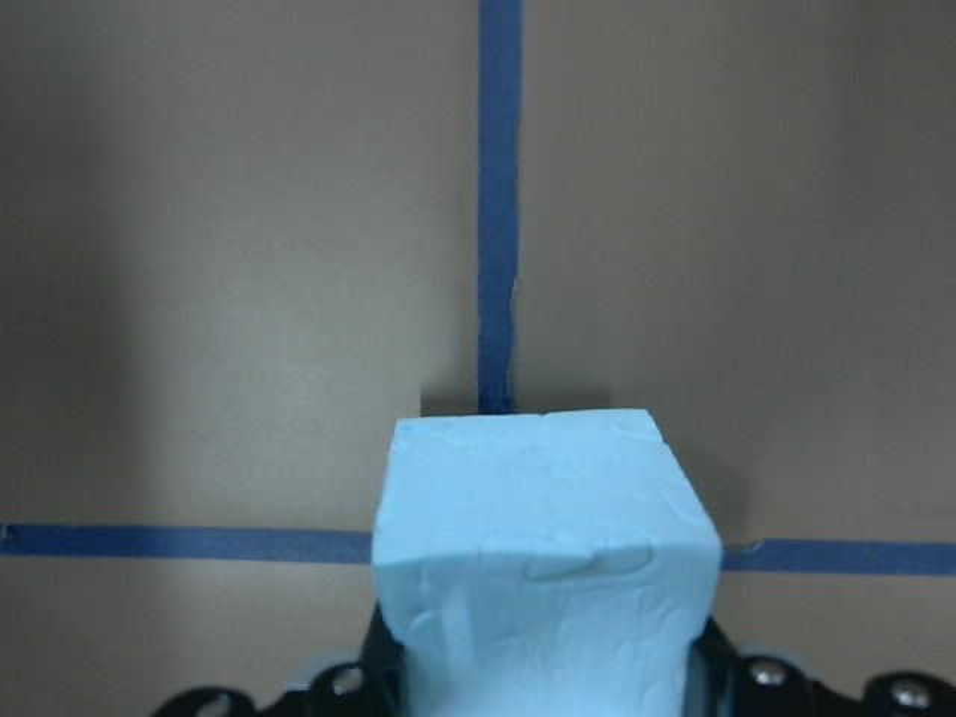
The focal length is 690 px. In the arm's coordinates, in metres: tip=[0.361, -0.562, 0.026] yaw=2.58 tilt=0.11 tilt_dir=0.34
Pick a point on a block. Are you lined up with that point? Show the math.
Block: pixel (545, 548)
Spot straight below the gripper: (533, 613)
Error right in the picture ≈ 0.001 m
Error up in the picture ≈ 0.035 m
Picture right, in the arm's axes = (cos(yaw), sin(yaw)) = (cos(2.58), sin(2.58)) = (-0.846, 0.533)
Picture up, in the arm's axes = (-sin(yaw), cos(yaw)) = (-0.533, -0.846)
Move = error right × picture right + error up × picture up = 0.001 × (-0.846, 0.533) + 0.035 × (-0.533, -0.846) = (-0.020, -0.029) m
New position = tip + move = (0.361, -0.562) + (-0.020, -0.029) = (0.341, -0.591) m
Distance to move = √((-0.020)² + (-0.029)²) = 0.035 m
Lined up (within 0.02 m)? 0.035 ≥ 0.02, so no
